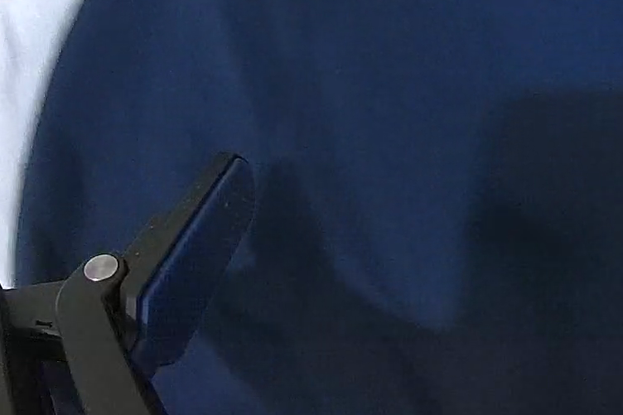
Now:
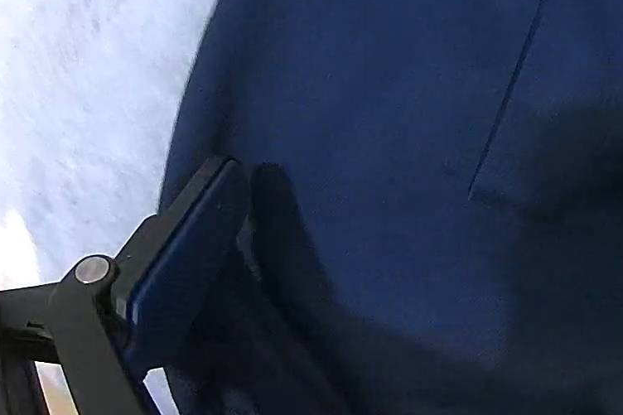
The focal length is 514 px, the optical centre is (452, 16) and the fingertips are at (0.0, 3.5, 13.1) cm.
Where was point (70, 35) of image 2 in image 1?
out of view
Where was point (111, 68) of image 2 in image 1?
out of view
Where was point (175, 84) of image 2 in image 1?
[11, 218]
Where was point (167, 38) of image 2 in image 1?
[1, 176]
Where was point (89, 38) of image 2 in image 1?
out of view
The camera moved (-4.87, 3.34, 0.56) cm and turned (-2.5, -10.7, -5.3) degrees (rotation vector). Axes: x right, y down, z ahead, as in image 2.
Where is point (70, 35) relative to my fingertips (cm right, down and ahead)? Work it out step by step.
Match in image 1: out of view, so can't triangulate
Estimated depth: about 15.8 cm
Right of the camera: about -14.8 cm
Down from the camera: about 0.7 cm
From the fingertips = (right, down, depth) - fingertips = (-14.8, 0.7, 15.8) - (0.0, 3.5, 13.1) = (-14.8, -2.8, 2.7) cm
If I closed now, would that point be between the fingertips? no
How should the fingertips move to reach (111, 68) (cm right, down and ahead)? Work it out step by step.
Match in image 1: out of view, so can't triangulate
Estimated depth: about 14.8 cm
Right of the camera: about -11.8 cm
Down from the camera: about 1.8 cm
From the fingertips = (right, down, depth) - fingertips = (-11.8, 1.8, 14.8) - (0.0, 3.5, 13.1) = (-11.8, -1.7, 1.7) cm
If I closed now, would that point be between the fingertips? no
